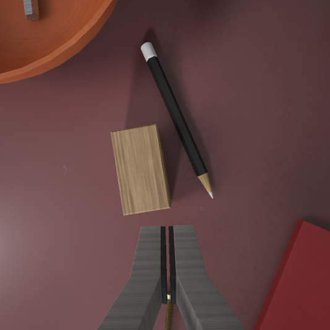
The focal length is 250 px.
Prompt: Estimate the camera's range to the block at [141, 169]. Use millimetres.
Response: 141 mm

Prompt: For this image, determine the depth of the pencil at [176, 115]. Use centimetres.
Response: 17.0 cm

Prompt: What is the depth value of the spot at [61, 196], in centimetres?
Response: 17.8 cm

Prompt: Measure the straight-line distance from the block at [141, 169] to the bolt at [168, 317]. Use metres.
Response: 0.101 m

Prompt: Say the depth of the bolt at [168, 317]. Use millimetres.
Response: 165 mm

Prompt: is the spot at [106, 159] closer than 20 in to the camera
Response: yes

